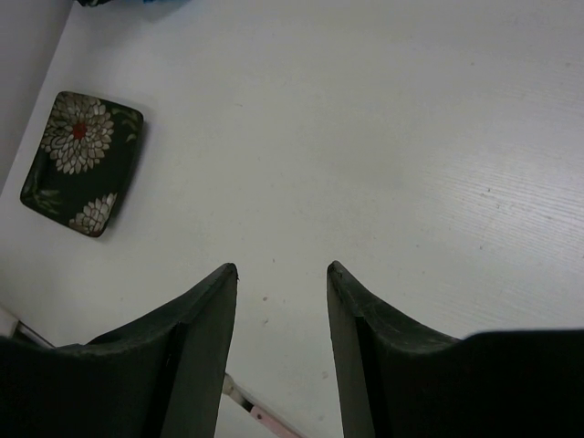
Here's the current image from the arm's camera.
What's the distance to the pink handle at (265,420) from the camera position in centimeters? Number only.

40.8

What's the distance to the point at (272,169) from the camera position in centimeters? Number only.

44.3

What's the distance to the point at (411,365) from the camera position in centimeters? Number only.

4.3

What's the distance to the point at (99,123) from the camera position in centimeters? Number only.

54.1

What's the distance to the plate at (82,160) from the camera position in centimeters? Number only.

54.4

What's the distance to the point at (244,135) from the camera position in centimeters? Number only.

46.3

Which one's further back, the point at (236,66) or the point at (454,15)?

point at (236,66)

